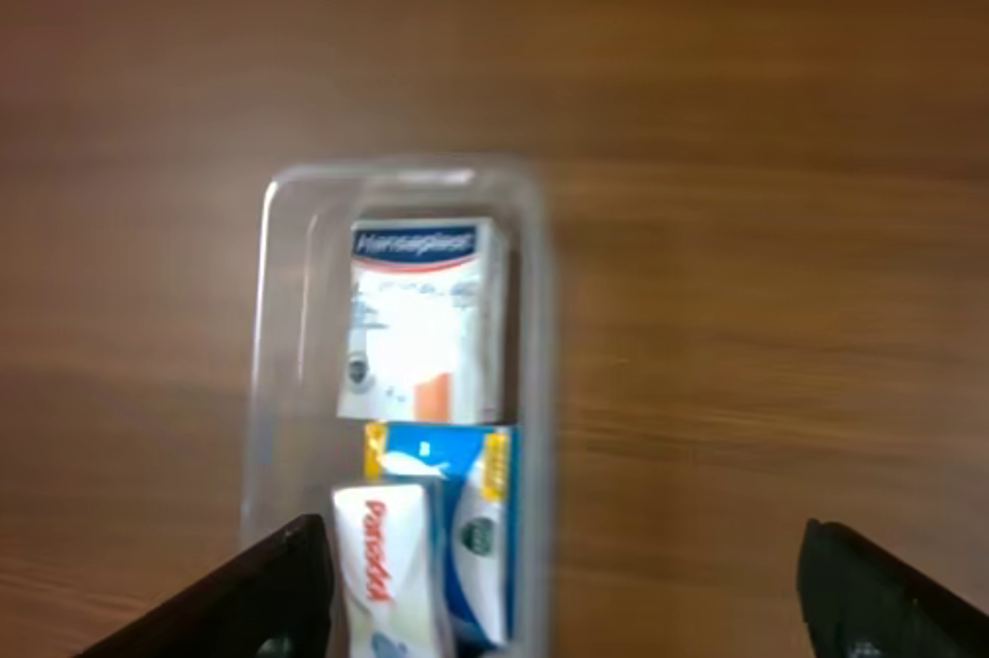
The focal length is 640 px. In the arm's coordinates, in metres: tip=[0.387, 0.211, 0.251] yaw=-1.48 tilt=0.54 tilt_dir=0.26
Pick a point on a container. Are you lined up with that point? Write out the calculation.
Container: at (304, 444)
Where the gripper would land: (632, 423)
Offset right in the image ≈ -0.192 m
Offset up in the image ≈ -0.015 m
Image right, in the arm's axes = (cos(yaw), sin(yaw)) = (cos(-1.48), sin(-1.48)) = (0.091, -0.996)
Image up, in the arm's axes = (-sin(yaw), cos(yaw)) = (0.996, 0.091)
Move = offset right · image right + offset up · image up = -0.192 · (0.091, -0.996) + (-0.015) · (0.996, 0.091) = (-0.032, 0.190) m
Goal = tip + move = (0.387, 0.211) + (-0.032, 0.190) = (0.355, 0.401) m
Distance to move = √((-0.032)² + 0.190²) = 0.193 m
Lined up (within 0.02 m)? 0.193 ≥ 0.02, so no
